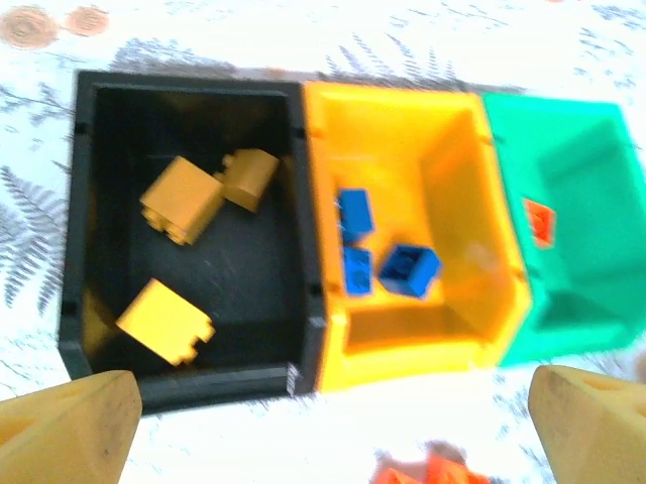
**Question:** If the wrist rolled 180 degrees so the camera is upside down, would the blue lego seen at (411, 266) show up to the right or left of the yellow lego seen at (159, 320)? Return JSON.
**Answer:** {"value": "left"}

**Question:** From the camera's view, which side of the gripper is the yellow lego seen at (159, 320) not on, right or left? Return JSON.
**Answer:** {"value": "right"}

